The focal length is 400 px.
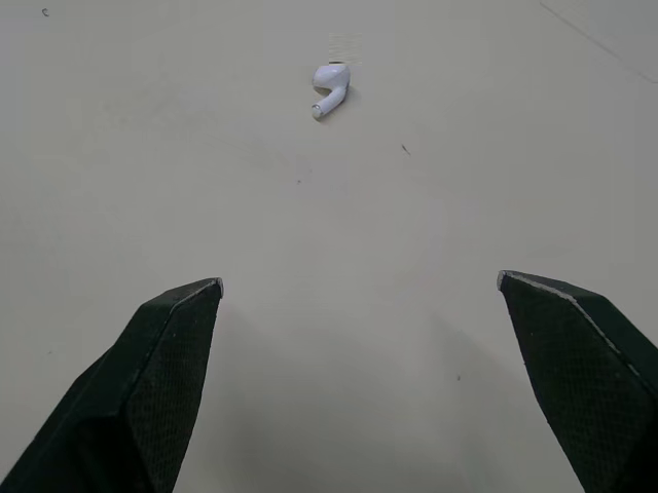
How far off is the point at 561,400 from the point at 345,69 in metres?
0.175

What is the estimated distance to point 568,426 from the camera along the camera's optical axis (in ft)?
0.241

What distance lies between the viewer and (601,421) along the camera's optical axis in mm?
64

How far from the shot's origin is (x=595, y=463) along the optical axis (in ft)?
0.216

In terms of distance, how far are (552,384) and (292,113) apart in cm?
15.8

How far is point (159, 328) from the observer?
0.223 ft

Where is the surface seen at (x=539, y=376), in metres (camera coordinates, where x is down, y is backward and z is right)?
(0.027, -0.084, 0.044)

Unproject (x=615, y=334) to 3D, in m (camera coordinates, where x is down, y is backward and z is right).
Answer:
(0.014, -0.065, 0.047)

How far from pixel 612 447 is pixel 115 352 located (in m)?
0.081

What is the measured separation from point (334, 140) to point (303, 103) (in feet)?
0.084

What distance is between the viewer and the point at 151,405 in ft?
0.204

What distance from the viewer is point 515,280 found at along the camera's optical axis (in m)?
0.096

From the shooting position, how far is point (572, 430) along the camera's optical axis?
0.072 metres

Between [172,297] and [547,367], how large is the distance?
7.8 cm

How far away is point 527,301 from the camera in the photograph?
0.089 meters

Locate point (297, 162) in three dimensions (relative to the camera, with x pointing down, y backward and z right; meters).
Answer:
(-0.039, -0.179, -0.015)

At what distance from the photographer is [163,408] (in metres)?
0.066
